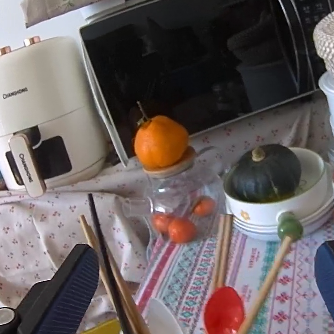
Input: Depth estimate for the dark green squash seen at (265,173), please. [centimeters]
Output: Around 44.9 centimeters.
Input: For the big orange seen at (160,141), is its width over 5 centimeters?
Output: Yes.
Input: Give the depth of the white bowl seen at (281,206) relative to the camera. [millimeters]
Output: Around 417 millimeters.
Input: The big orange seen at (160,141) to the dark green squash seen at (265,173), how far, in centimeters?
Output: Around 14.9 centimeters.
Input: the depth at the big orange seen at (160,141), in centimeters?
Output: Around 46.7 centimeters.
